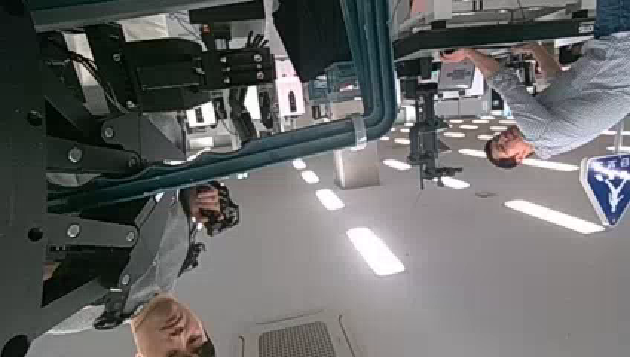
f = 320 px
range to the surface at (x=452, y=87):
2.17 m
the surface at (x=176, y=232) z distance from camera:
0.95 m
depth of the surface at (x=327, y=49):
2.45 m
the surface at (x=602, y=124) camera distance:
1.41 m
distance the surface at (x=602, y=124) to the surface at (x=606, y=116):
0.04 m
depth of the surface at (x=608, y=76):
1.32 m
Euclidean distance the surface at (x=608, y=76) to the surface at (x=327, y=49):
1.69 m
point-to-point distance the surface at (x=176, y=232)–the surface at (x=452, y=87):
1.97 m
